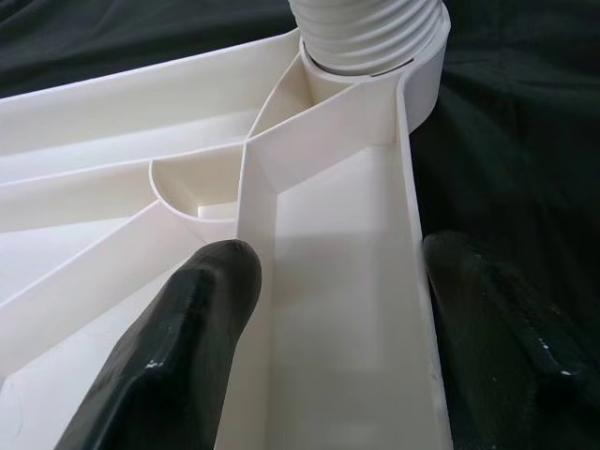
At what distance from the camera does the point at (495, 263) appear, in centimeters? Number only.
7.3

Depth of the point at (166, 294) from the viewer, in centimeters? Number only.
6.8

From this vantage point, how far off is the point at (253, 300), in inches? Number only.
4.3

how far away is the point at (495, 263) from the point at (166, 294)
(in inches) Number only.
2.5

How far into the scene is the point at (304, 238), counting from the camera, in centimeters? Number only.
12.3

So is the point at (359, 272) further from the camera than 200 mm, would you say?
No.

